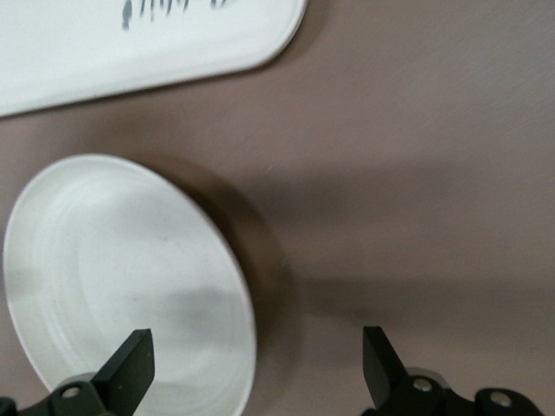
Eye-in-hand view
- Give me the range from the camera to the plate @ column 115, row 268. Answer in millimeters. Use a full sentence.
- In camera coordinates, the plate @ column 115, row 268 has a depth of 249 mm.
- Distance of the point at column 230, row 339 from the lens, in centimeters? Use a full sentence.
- From where the picture was taken, the point at column 230, row 339 is about 21.6 cm away.
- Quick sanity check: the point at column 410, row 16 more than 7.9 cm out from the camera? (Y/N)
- Y.
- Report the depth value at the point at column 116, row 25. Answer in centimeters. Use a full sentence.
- Measured from the camera, the point at column 116, row 25 is 20.7 cm away.
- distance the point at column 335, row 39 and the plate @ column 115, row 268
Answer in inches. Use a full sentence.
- In the real scene, the point at column 335, row 39 and the plate @ column 115, row 268 are separated by 8.0 in, point to point.
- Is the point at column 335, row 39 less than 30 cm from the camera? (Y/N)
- Y.
